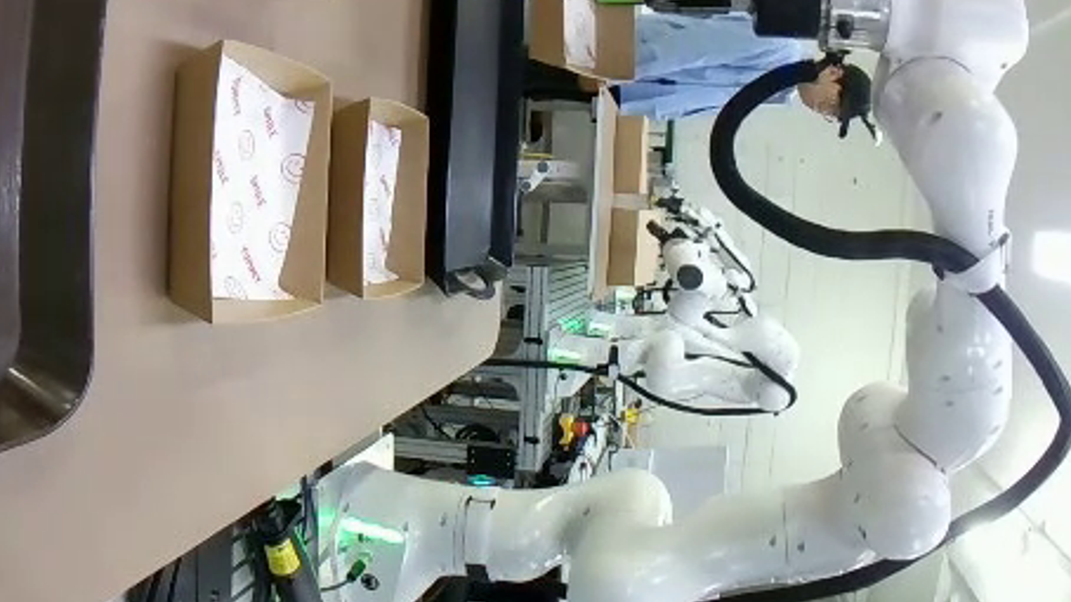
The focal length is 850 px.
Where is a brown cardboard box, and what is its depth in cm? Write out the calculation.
Pixel: (406, 265)
Edges: (374, 298), (381, 100)
Size in pixels = sqrt((381 - 374)^2 + (298 - 100)^2) = 198 px
True size ≈ 15.6 cm
Distance = focal length * true size / size in pixels = 850 * 15.6 / 198 = 67.0 cm
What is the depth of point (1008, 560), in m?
3.289
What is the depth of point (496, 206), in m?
1.011
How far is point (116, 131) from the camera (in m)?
0.361
